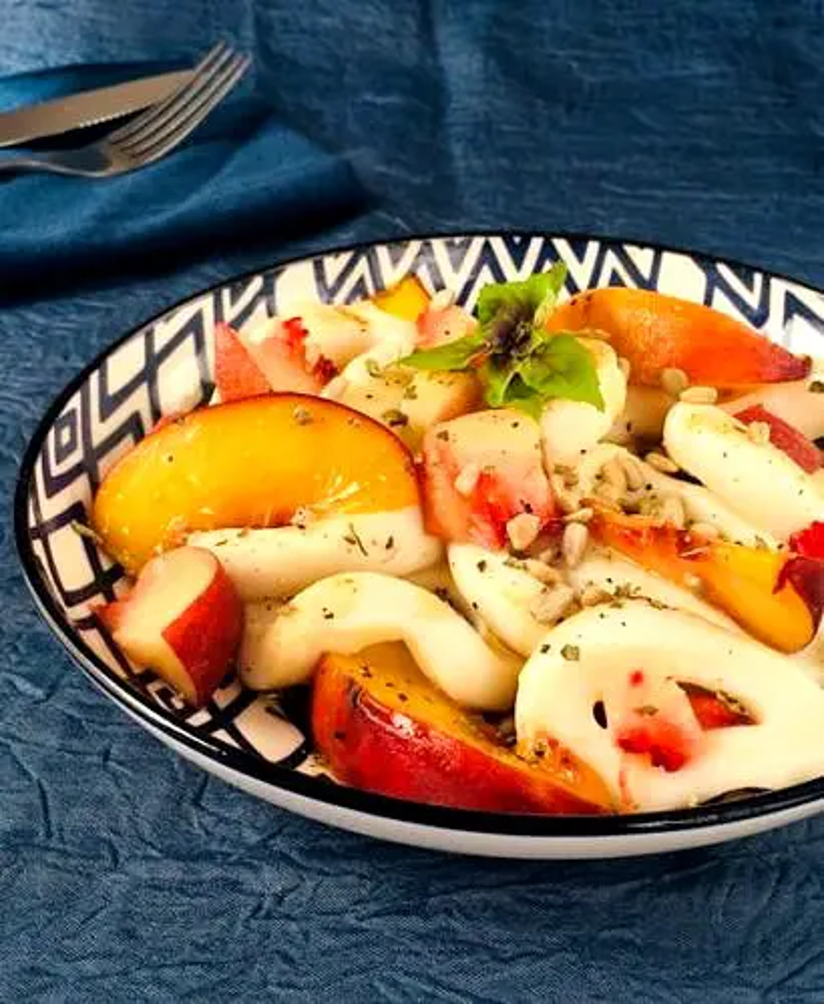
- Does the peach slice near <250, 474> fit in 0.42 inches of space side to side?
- no
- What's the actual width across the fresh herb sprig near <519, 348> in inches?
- 1.6 inches
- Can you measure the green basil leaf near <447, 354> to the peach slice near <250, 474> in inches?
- 2.0 inches
